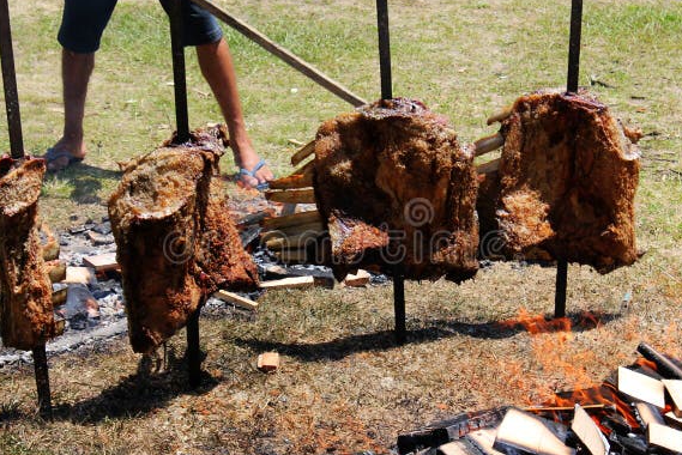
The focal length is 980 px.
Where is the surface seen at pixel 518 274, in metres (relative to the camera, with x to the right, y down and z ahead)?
(1.03, 0.27, 5.70)

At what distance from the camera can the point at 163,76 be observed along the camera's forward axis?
9251mm

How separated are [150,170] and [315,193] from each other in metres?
0.88

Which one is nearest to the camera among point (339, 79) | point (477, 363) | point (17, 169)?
point (17, 169)

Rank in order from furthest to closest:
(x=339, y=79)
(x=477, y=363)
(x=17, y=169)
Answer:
(x=339, y=79) > (x=477, y=363) > (x=17, y=169)

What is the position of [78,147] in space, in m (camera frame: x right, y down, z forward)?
(-1.94, -0.59, 7.28)

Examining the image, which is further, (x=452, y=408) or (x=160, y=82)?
(x=160, y=82)

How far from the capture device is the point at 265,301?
17.6 ft

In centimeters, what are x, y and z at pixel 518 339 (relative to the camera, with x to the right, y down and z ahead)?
(88, 56, 489)

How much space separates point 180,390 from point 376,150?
141 centimetres

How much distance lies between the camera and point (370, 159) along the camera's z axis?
4532 mm

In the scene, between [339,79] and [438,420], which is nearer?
[438,420]

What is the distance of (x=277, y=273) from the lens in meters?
5.64

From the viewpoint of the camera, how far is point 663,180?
23.0 feet

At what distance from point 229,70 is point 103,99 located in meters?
2.05

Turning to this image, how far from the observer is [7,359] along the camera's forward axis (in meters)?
4.75

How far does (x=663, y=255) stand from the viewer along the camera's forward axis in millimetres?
5857

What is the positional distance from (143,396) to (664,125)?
5.28 meters

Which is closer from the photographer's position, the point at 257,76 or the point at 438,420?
the point at 438,420

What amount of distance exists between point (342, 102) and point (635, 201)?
296 centimetres

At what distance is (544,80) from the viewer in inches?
357

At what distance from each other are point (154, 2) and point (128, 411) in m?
7.58

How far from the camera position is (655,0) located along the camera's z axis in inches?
439
